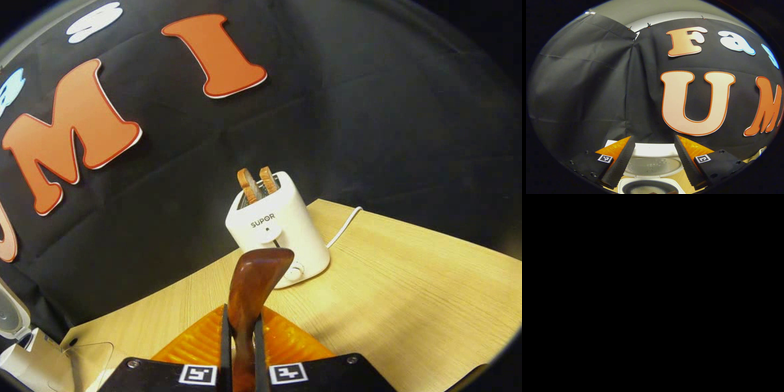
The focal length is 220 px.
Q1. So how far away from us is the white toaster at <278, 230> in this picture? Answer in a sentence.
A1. Measured from the camera, the white toaster at <278, 230> is 34.0 cm away.

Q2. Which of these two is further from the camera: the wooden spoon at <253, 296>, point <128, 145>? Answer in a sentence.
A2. Checking the wooden spoon at <253, 296> against point <128, 145>, the farther from the camera turns out to be point <128, 145>.

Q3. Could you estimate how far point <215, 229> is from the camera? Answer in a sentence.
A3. From where the picture was taken, point <215, 229> is about 57.9 cm away.

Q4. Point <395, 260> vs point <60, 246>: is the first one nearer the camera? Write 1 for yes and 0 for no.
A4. 1

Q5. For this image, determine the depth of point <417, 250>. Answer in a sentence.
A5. The scene depth at point <417, 250> is 30.8 cm.

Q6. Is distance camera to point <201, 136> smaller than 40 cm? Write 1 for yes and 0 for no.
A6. 0

